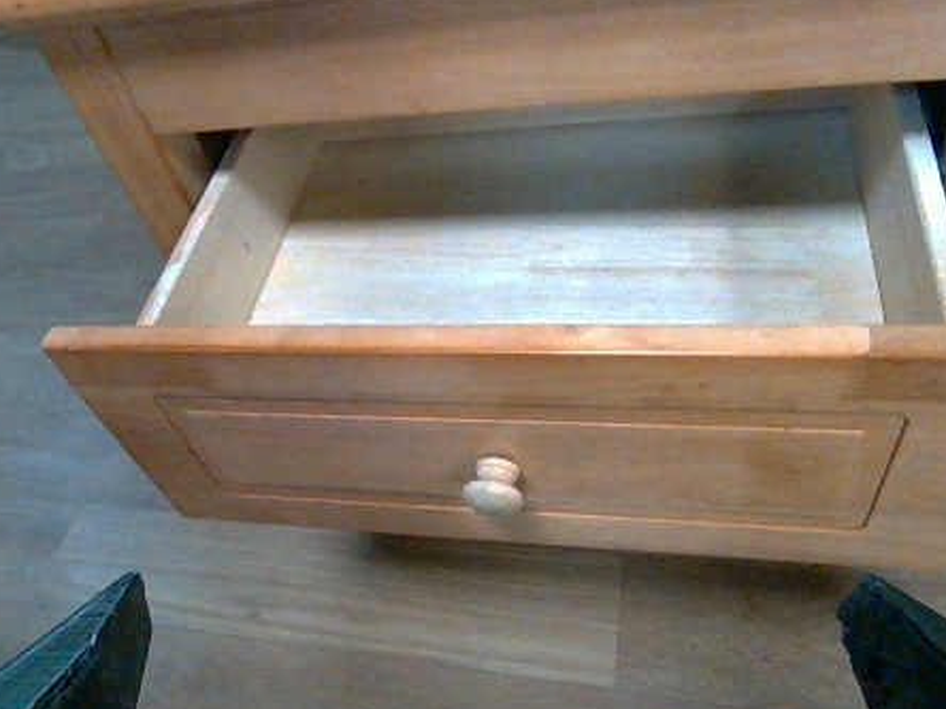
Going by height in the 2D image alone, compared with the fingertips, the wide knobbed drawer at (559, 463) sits higher.
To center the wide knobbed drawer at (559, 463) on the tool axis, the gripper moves 5.3 centimetres to the right and 12.6 centimetres down.
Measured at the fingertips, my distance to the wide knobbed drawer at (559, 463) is 25.5 centimetres.
